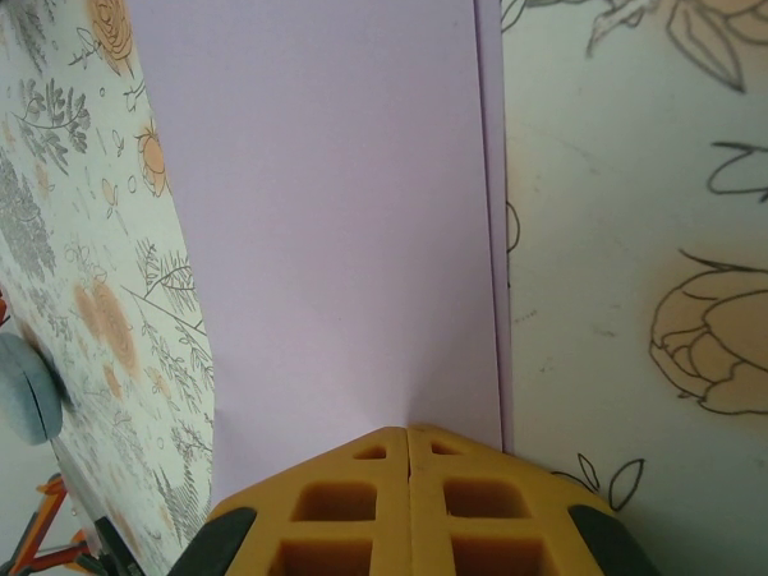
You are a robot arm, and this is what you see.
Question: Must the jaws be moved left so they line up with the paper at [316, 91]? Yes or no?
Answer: yes

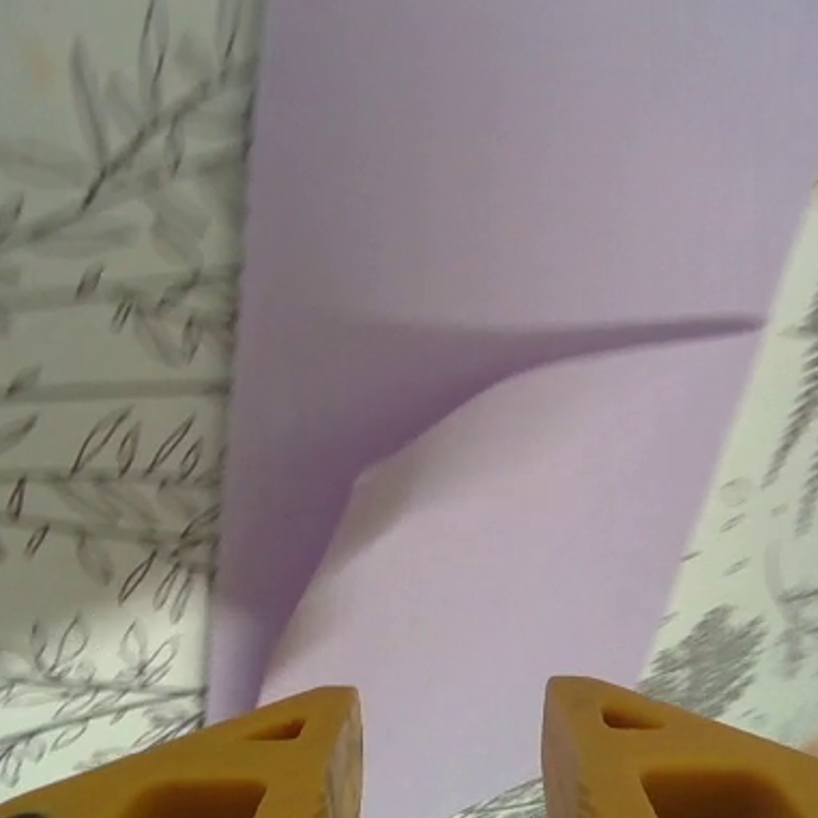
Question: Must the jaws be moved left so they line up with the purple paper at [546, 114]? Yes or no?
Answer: no

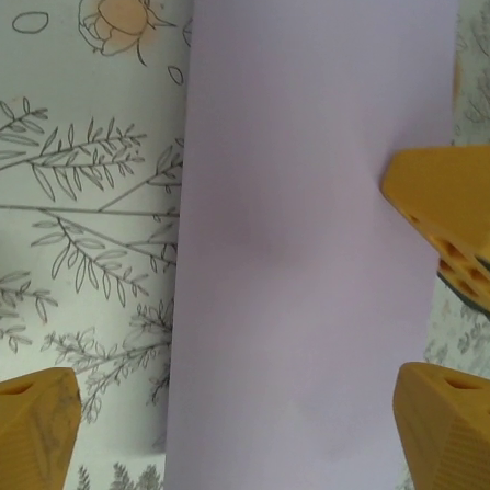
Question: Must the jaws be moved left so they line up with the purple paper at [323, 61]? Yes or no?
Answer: no

